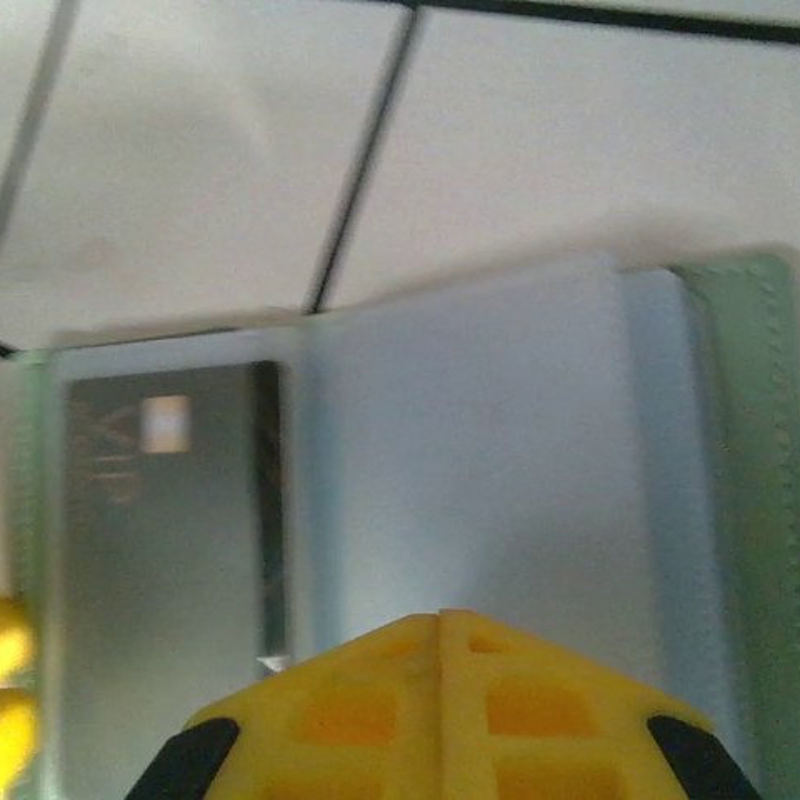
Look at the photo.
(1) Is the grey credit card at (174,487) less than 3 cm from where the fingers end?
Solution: nope
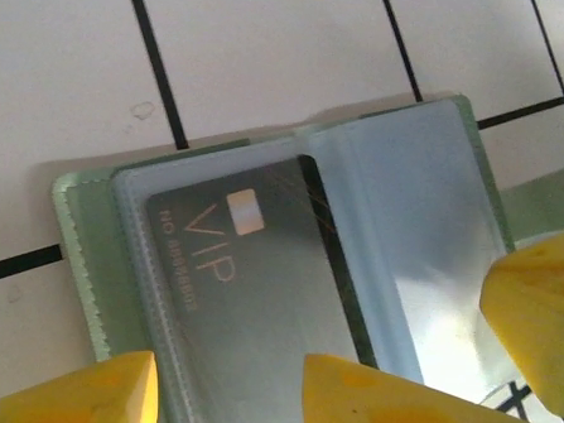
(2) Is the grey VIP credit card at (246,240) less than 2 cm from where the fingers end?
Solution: nope
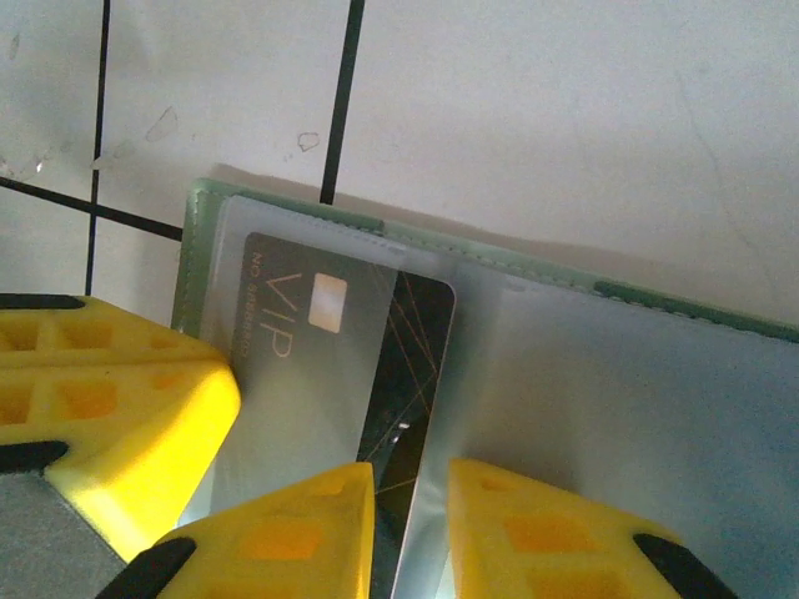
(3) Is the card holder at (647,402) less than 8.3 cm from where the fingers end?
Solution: yep
